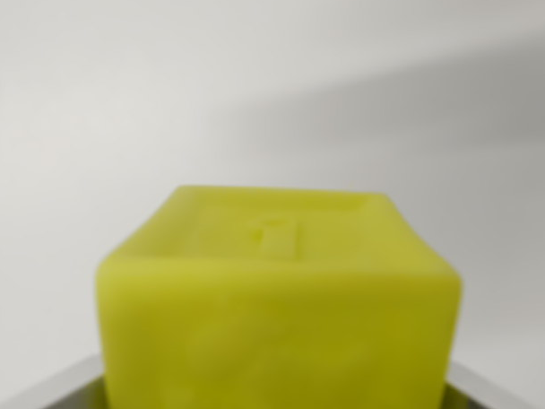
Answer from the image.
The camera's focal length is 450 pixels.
[request] what's the real distance point (203, 75) to point (382, 57)
[reply] 4.7 in
[request] Work out how far point (490, 174) is from the camera's viewpoint.
[reply] 12.6 in
[request] Tell me if point (203, 75) is nearer to the camera than 20 in.
[reply] Yes
[request] what is distance of point (338, 177) to the camera
[reply] 12.7 in
[request] Point (440, 194) and point (338, 177): distance?
[reply] 2.9 in
[request] Looking at this photo, what's the depth of point (481, 25)?
[reply] 11.5 in
[request] What's the range from the camera to point (440, 194)?
[reply] 12.8 in
[request] Point (86, 329) is how far from the camera?
[reply] 14.3 in
